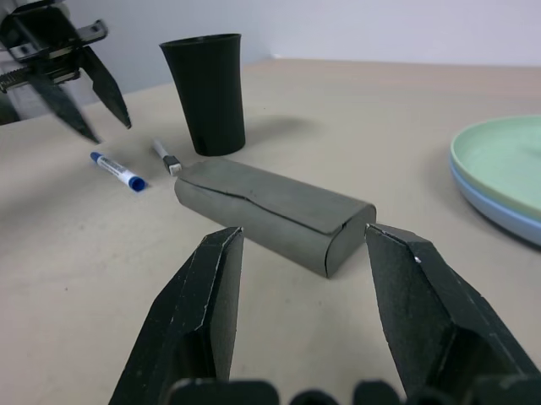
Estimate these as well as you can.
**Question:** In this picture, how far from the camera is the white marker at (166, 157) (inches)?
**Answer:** Its depth is about 13.9in.

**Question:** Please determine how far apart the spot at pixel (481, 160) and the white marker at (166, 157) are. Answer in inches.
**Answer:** The distance is about 11.3in.

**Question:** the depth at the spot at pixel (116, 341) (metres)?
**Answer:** The spot at pixel (116, 341) sits about 0.174m away.

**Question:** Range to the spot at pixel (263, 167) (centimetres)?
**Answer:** The depth is 33.1cm.

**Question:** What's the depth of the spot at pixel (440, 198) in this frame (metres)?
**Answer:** The camera is 0.251m from the spot at pixel (440, 198).

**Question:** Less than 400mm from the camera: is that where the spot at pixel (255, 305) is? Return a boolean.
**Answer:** true

